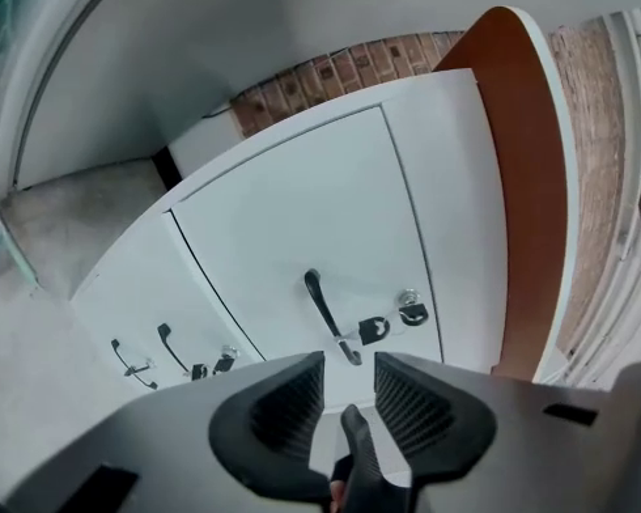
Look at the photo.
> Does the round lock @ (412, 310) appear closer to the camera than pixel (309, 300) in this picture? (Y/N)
Y
